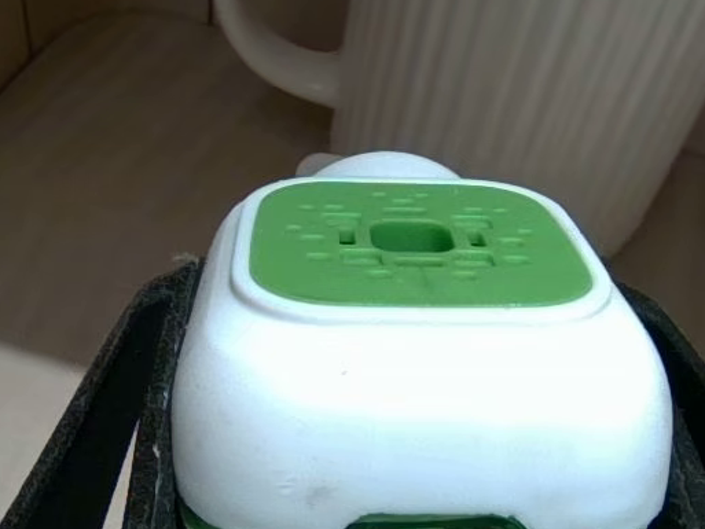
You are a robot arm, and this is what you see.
From where this photo was taken, how far away is the spot at pixel <506, 338>, in cm?
9.1 cm
Where along the depth axis is the spot at pixel <250, 355>, counting from the camera, in cm?
9.0 cm
Camera-to-spot at pixel <17, 278> range, in cm?
22.1 cm
How far is it from the spot at pixel <506, 338> over to the spot at pixel <144, 139>, in cm?
19.4 cm
From where this photo was taken, how far away is the spot at pixel <144, 139>, in cm?
26.4 cm
